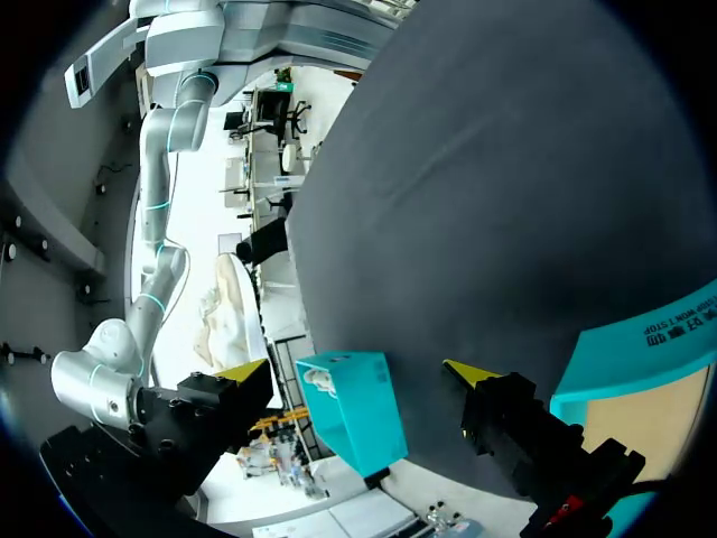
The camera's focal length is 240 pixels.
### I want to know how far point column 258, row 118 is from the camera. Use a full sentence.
The z-distance from the camera to point column 258, row 118 is 3.27 m.

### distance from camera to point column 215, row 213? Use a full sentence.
In camera coordinates, point column 215, row 213 has a depth of 3.12 m.

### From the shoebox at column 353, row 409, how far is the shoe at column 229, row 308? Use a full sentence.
The distance from the shoebox at column 353, row 409 to the shoe at column 229, row 308 is 0.33 m.

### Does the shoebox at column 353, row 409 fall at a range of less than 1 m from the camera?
yes

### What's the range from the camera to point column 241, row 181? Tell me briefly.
The depth of point column 241, row 181 is 3.47 m.

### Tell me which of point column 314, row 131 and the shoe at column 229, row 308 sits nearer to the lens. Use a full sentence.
Of the shoe at column 229, row 308 and point column 314, row 131, the one nearer the lens is the shoe at column 229, row 308.

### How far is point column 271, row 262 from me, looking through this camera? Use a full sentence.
From the viewpoint of this photo, point column 271, row 262 is 3.42 m away.

